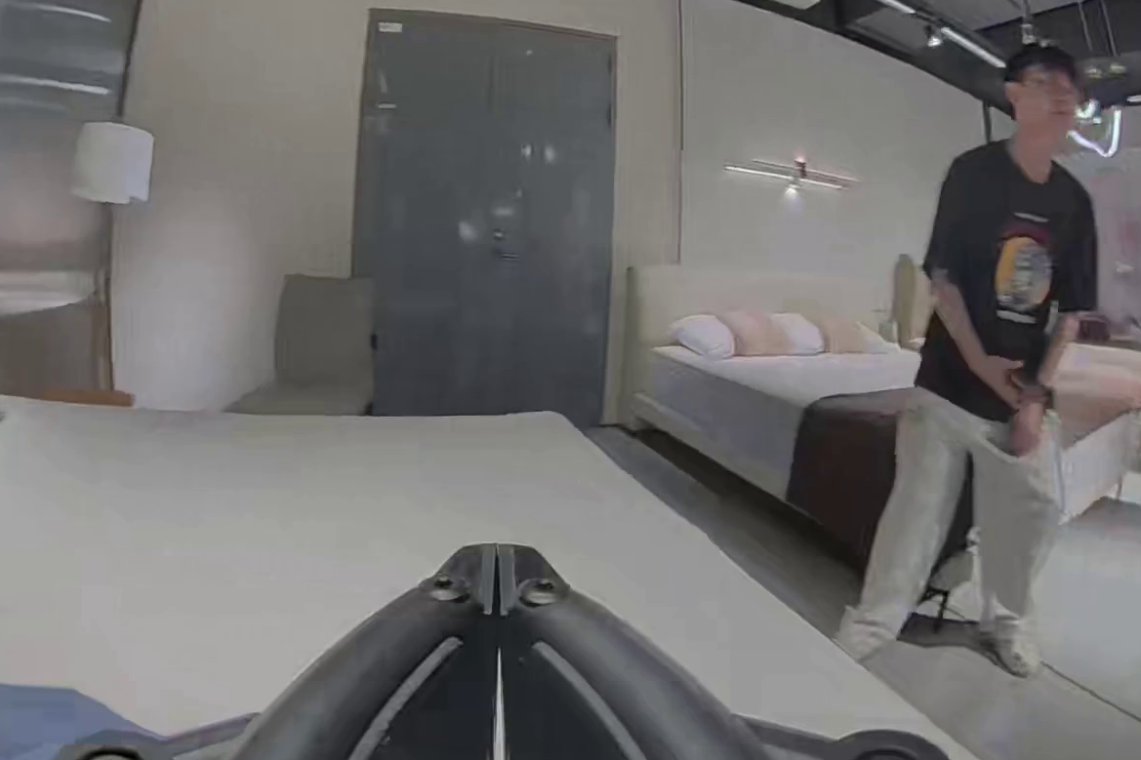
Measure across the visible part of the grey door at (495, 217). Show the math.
Real size ≈ 145.3 cm
Opposite edges: (353, 209), (615, 224)
Apparent size = √((615 - 353)² + (224 - 209)²) = 262 px
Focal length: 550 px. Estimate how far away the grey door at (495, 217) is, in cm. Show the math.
Distance = focal length × real size / apparent size = 550 × 145.3 / 262 = 305.0 cm
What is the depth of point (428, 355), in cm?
294.7
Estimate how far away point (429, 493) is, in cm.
89.1
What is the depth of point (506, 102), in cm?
292.9
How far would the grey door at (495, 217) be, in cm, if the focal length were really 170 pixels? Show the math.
Distance = focal length × real size / apparent size = 170 × 145.3 / 262 = 94.3 cm
